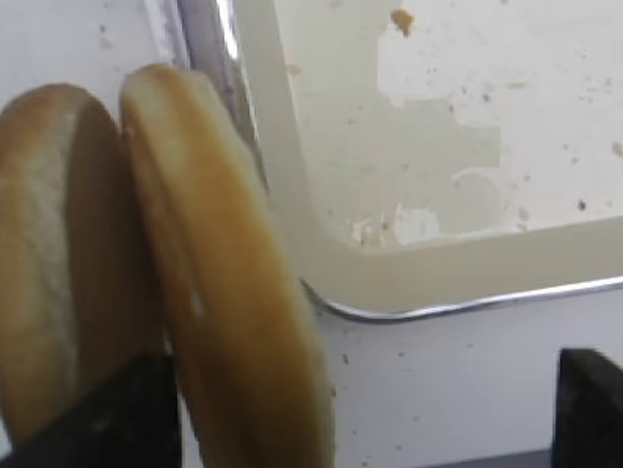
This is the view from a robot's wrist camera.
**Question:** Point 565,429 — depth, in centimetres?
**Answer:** 10.7 centimetres

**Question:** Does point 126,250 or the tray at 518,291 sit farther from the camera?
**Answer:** The tray at 518,291

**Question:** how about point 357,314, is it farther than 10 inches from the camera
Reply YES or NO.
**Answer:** NO

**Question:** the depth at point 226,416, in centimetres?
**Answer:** 12.9 centimetres

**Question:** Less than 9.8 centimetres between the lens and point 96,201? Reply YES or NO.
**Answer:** NO

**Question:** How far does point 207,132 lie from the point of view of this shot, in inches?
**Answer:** 5.1 inches

